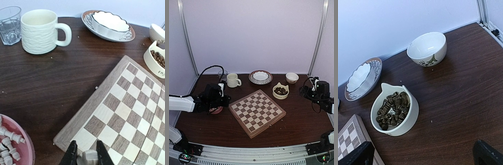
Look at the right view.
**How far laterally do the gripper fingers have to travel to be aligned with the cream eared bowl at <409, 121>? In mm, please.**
29 mm left to line up with the cream eared bowl at <409, 121>.

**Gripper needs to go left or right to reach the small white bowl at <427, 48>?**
Should be right.

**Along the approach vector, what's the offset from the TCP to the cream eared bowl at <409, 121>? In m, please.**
0.142 m forward.

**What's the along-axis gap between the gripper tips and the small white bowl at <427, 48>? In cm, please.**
32.0 cm forward.

